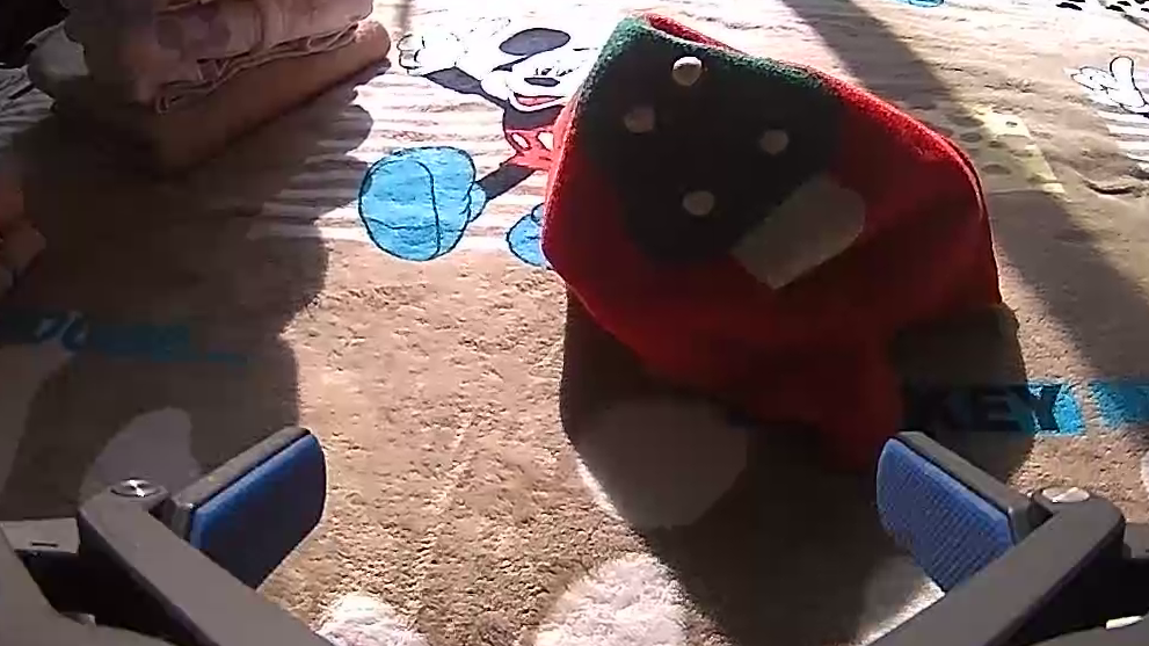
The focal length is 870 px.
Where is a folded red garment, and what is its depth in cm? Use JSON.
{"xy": [773, 246], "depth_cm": 36.4}
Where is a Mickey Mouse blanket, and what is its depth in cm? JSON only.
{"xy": [426, 374], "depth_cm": 39.5}
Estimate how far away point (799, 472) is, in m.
0.35
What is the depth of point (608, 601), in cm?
30.0
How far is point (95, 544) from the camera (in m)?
0.08
